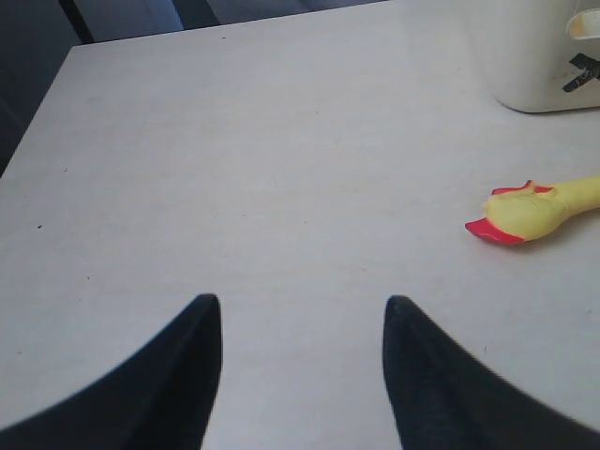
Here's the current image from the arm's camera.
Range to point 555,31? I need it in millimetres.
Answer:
The camera sees point 555,31 at a depth of 388 mm.
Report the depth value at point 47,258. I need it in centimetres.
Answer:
Along the camera's viewing axis, point 47,258 is 47.0 cm out.
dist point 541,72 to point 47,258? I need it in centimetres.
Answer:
Point 541,72 and point 47,258 are 50.8 cm apart.
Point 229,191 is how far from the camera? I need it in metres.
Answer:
Point 229,191 has a depth from the camera of 0.483 m.
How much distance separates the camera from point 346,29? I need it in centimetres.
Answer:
The depth of point 346,29 is 62.0 cm.
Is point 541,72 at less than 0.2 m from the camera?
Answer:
No.
